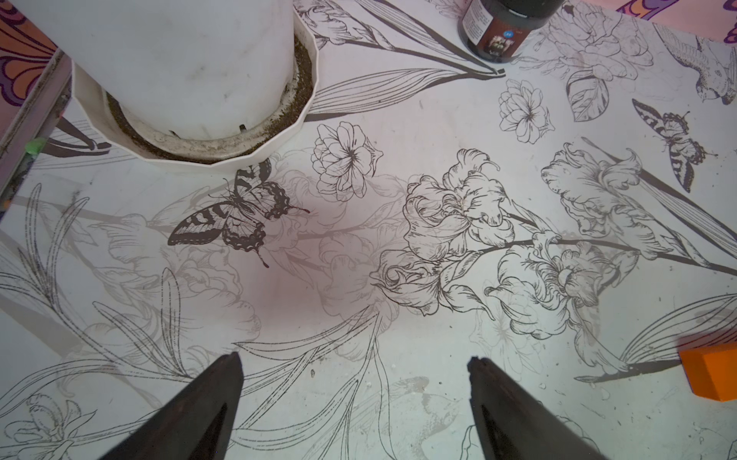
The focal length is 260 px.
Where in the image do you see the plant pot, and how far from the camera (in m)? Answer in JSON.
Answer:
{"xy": [191, 59], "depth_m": 0.128}

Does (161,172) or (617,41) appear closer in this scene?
(161,172)

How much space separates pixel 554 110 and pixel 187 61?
0.986 ft

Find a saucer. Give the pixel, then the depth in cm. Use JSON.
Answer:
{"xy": [223, 162], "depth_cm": 17.5}

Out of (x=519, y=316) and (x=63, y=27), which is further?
(x=519, y=316)

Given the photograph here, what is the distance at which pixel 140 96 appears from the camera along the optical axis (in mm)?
146

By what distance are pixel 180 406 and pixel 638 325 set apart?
0.297 meters

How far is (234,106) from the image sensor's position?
167 millimetres

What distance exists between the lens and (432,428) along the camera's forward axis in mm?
163

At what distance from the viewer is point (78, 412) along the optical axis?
0.465ft

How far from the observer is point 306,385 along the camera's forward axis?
0.160m

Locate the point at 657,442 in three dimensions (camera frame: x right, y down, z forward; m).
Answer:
(0.208, 0.140, 0.178)

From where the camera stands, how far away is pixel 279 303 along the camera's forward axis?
0.170 m

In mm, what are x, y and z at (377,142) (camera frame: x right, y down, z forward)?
(16, -64, 213)

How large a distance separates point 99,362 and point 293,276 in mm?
116

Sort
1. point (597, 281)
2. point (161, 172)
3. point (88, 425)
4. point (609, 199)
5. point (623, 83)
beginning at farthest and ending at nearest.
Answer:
1. point (623, 83)
2. point (609, 199)
3. point (597, 281)
4. point (161, 172)
5. point (88, 425)

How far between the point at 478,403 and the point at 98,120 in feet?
0.869

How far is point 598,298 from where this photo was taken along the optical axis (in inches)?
7.94

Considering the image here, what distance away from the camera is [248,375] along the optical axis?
157mm
